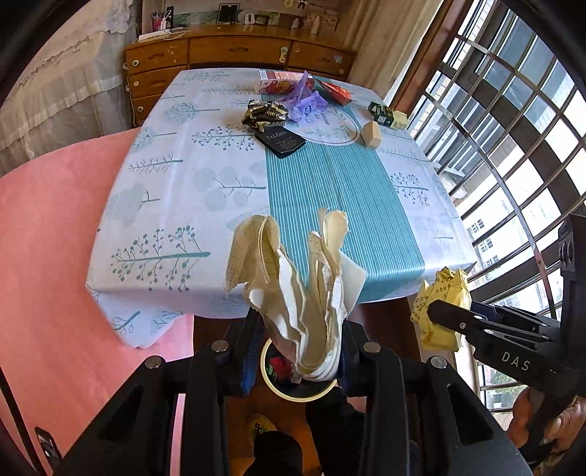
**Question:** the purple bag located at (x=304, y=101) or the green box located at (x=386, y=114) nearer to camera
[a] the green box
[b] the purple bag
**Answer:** [b] the purple bag

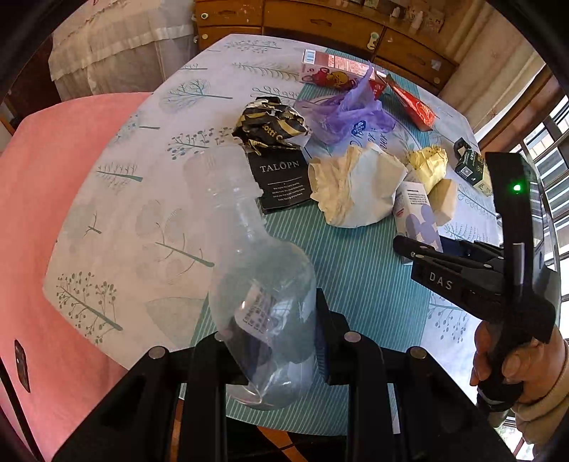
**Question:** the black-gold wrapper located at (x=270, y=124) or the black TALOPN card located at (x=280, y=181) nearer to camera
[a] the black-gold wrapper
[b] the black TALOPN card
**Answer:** [a] the black-gold wrapper

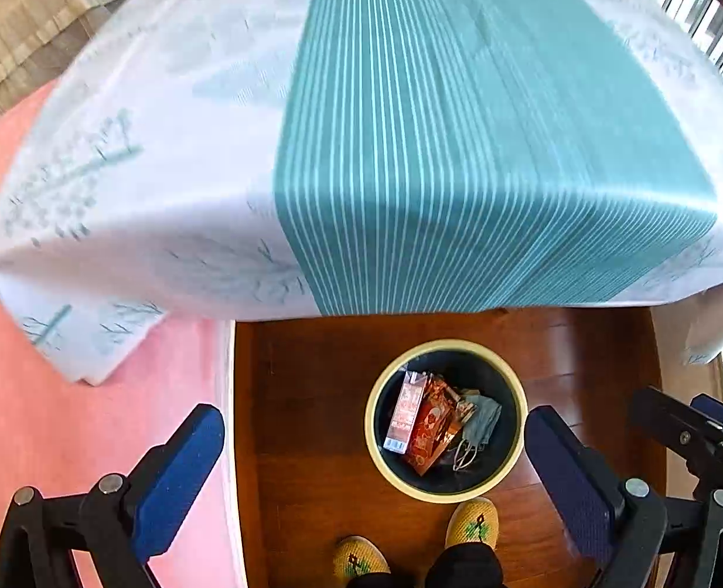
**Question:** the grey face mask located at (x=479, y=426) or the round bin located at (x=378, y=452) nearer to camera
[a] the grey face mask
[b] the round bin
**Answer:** [b] the round bin

